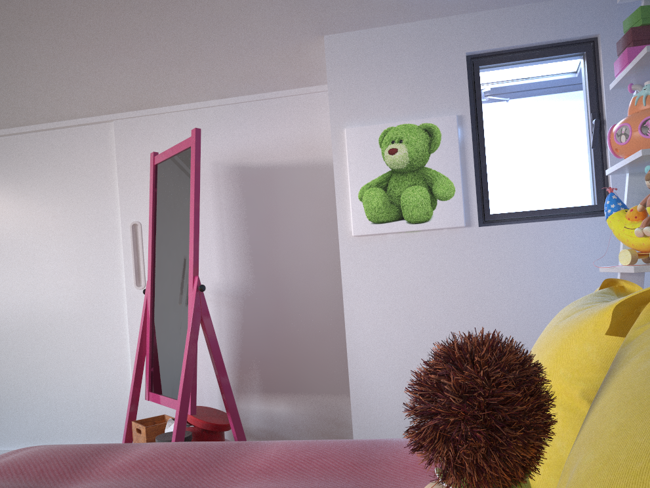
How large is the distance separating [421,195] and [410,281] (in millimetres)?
349

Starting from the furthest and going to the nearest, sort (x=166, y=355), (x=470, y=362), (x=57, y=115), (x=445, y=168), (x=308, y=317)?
(x=57, y=115) > (x=308, y=317) > (x=166, y=355) > (x=445, y=168) > (x=470, y=362)

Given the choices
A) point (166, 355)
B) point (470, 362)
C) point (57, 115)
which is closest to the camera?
point (470, 362)

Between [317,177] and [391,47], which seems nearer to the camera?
[391,47]

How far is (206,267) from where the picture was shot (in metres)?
2.90

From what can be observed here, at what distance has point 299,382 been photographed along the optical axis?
2.78m

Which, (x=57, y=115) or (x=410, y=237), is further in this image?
(x=57, y=115)

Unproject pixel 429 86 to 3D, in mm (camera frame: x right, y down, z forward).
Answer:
(417, -629, 2355)

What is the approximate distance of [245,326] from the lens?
112 inches

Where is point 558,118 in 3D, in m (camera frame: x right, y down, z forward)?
(0.92, -0.49, 2.31)

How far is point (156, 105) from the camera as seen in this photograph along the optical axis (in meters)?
2.95

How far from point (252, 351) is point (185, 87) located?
130 cm

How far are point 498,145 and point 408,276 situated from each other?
0.64 metres

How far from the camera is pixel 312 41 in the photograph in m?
2.48

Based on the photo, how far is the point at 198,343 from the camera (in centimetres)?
289

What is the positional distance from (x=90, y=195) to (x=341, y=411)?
67.4 inches

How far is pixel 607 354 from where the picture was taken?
0.76 m

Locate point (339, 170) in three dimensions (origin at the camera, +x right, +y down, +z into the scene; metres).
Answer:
(0.06, -0.30, 2.41)

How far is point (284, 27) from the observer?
2.39 metres

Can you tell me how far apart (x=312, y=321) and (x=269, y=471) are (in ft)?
5.33

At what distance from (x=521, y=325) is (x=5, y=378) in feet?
8.79

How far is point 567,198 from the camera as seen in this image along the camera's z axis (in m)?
2.29

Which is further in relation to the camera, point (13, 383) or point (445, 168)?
point (13, 383)
